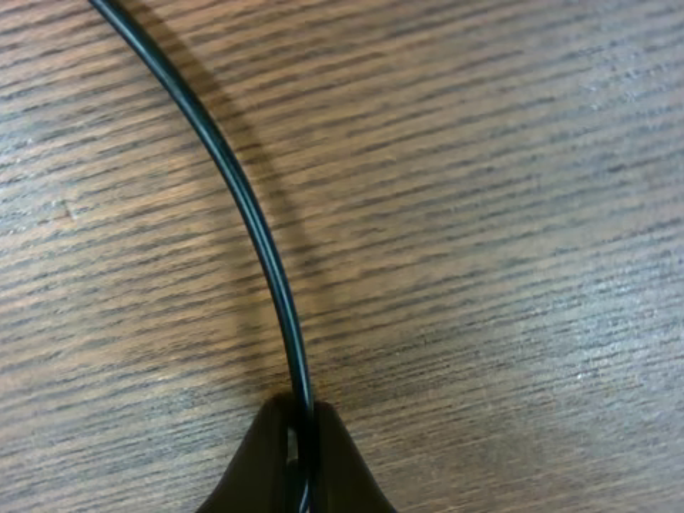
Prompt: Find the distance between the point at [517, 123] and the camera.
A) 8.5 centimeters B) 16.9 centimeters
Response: A

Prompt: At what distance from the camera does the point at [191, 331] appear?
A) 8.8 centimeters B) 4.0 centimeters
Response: A

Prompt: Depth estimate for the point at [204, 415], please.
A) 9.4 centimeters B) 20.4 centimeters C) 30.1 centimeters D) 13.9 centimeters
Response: A

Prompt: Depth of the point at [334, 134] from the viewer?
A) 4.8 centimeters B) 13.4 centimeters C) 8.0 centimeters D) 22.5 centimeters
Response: C

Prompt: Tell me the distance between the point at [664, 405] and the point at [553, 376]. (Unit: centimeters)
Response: 3.0 centimeters.

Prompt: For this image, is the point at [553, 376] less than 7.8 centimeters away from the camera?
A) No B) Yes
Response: A

